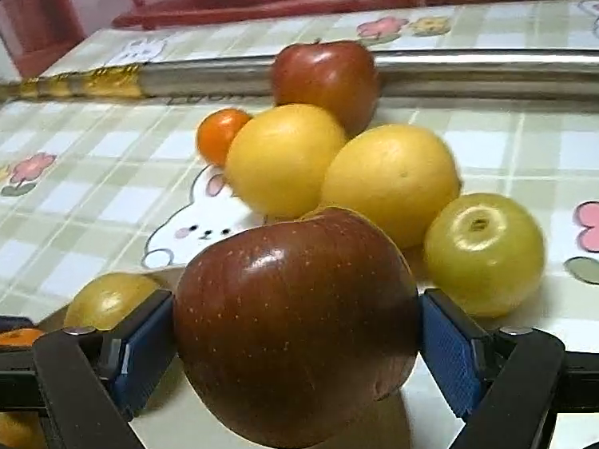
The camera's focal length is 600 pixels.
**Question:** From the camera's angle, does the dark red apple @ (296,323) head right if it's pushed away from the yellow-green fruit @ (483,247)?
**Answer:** no

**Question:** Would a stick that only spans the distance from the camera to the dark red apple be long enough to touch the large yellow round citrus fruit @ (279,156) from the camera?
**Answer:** no

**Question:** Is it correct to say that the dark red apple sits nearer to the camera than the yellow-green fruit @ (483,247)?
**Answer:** yes

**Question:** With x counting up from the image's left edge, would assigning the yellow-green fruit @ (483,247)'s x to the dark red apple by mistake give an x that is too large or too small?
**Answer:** too large

